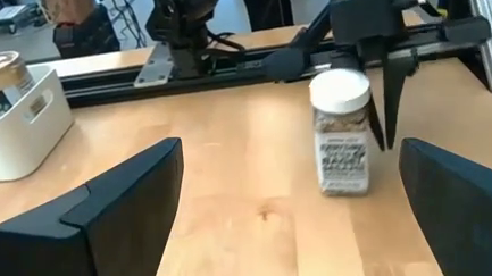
The picture puts the white tray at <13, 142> at a depth of 399 mm.
The white-lidded spice jar at <339, 85> sits 192 mm from the gripper's fingertips.
The lateral move that lines the hand up with the white tray is 279 mm to the left.
